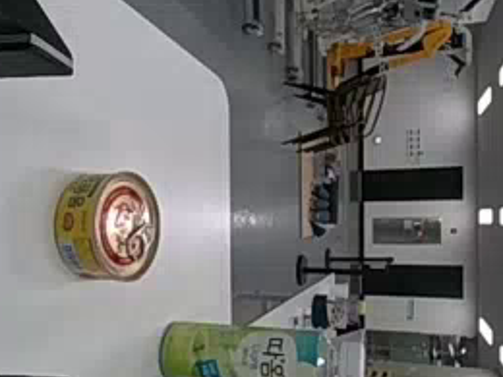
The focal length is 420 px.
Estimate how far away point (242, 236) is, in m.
3.038
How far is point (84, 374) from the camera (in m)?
0.291
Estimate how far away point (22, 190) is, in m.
0.242
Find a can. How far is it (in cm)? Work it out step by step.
Pixel: (105, 221)
Edge pixels: (107, 174), (107, 277)
Span in pixels = 277 − 174 = 103 px
Real span ≈ 6.7 cm
Distance = focal length × real span ÷ span in pixels = 420 × 6.7 ÷ 103 = 27.3 cm
